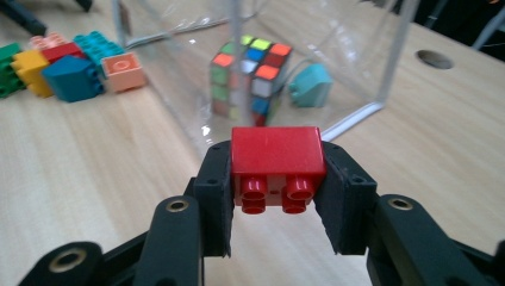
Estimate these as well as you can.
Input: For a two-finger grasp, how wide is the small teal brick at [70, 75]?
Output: approx. 41 mm
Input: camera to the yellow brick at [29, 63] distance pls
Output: approx. 232 mm
